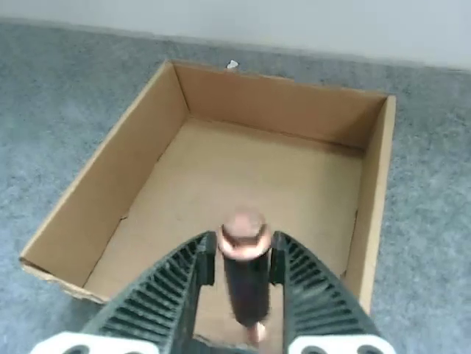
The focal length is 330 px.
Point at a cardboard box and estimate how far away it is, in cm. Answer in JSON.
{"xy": [210, 141], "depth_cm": 24.8}
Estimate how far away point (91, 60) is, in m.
0.33
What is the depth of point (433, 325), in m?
0.17
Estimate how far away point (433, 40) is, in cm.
26.1
